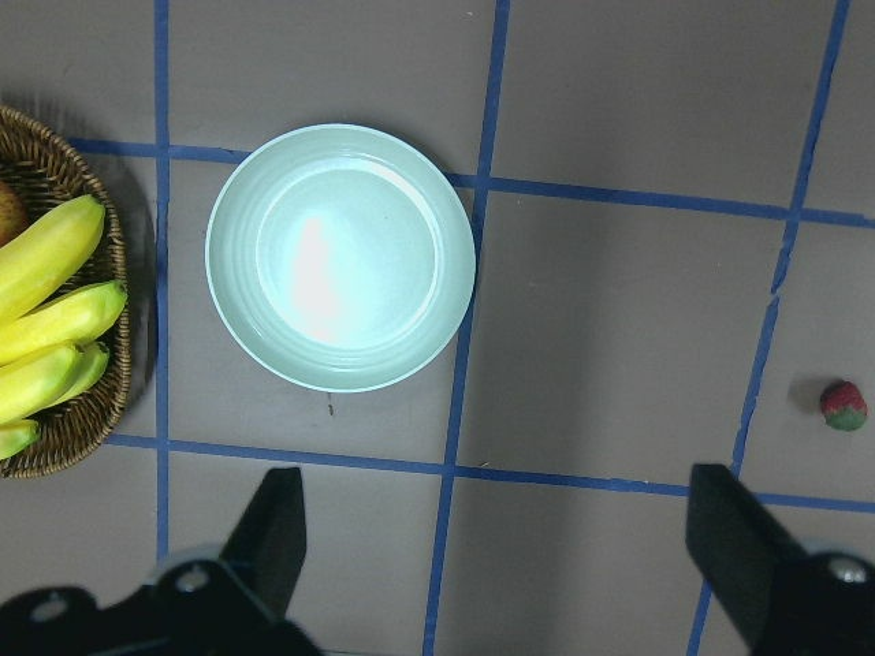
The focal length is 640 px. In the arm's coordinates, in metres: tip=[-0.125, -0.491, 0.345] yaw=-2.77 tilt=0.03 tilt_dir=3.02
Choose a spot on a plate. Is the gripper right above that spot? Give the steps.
Plate: at (338, 253)
Spot straight below the gripper: (464, 284)
Offset right in the picture ≈ -0.094 m
Offset up in the picture ≈ 0.023 m
Picture right, in the arm's axes = (cos(yaw), sin(yaw)) = (cos(-2.77), sin(-2.77)) = (-0.932, -0.363)
Picture up, in the arm's axes = (-sin(yaw), cos(yaw)) = (0.363, -0.932)
Move = offset right · picture right + offset up · picture up = -0.094 · (-0.932, -0.363) + 0.023 · (0.363, -0.932) = (0.096, 0.013) m
Goal = tip + move = (-0.125, -0.491) + (0.096, 0.013) = (-0.029, -0.478) m
Distance to move = √(0.096² + 0.013²) = 0.097 m
Lined up (within 0.02 m)? 0.097 ≥ 0.02, so no
